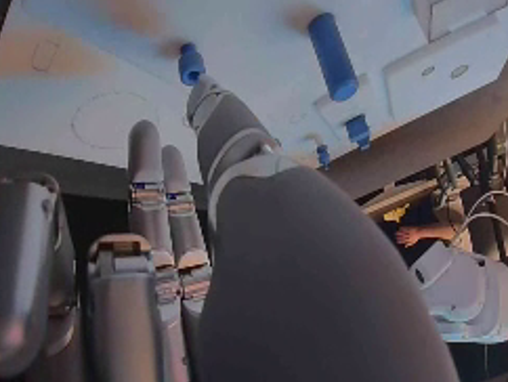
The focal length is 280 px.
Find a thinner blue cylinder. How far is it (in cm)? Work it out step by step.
Position in the image: (339, 74)
Opposite edges: (319, 15), (347, 98)
Apparent span = √((347 - 319)² + (98 - 15)²) = 88 px
Actual span ≈ 4.3 cm
Distance from the camera = focal length × actual span / apparent span = 280 × 4.3 / 88 = 13.7 cm
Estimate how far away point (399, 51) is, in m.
0.192
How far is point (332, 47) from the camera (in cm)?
13.1
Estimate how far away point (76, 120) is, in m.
0.173
